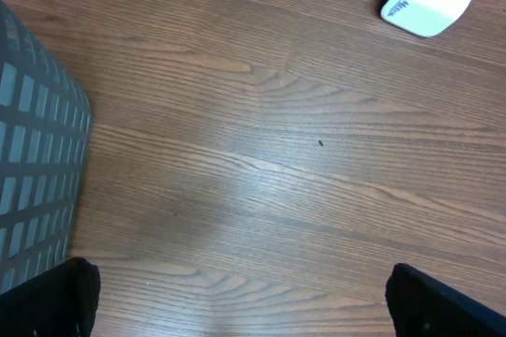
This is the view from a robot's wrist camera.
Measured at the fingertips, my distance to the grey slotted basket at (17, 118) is 20.5 centimetres.
